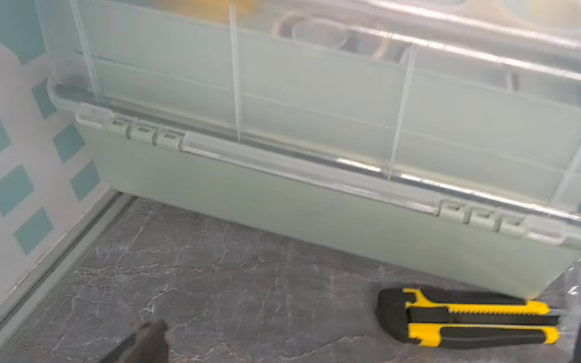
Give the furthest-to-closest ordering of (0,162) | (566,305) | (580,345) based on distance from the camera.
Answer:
(0,162), (566,305), (580,345)

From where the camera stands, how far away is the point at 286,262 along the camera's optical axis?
14.46 inches

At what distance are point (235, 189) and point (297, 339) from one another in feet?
0.38

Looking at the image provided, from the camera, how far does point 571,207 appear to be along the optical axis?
0.787ft

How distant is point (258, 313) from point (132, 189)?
15.7cm

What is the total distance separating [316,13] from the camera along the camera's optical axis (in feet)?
0.75

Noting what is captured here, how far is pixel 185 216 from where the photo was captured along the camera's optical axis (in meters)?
0.40

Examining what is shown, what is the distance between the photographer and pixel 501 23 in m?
0.21

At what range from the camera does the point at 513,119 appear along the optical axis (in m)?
0.22

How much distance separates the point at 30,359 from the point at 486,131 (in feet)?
1.08

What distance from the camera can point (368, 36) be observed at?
0.22 m

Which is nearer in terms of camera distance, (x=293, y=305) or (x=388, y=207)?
(x=388, y=207)

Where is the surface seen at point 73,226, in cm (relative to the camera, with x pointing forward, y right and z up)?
(45.0, -20.2, -3.6)

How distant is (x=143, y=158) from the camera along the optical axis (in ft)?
1.14

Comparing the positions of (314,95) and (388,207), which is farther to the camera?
(388,207)

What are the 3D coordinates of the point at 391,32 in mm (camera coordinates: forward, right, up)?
(219, 58, 80)

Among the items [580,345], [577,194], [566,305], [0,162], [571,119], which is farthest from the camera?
[0,162]

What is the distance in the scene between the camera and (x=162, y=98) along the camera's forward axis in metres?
0.30

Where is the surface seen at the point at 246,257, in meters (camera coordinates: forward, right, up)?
(0.372, -0.033, -0.057)

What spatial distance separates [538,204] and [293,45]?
18.3cm

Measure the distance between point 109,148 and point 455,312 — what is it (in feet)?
0.97

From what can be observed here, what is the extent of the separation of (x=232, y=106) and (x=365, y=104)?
0.09 meters

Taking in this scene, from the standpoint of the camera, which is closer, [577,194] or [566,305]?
[577,194]
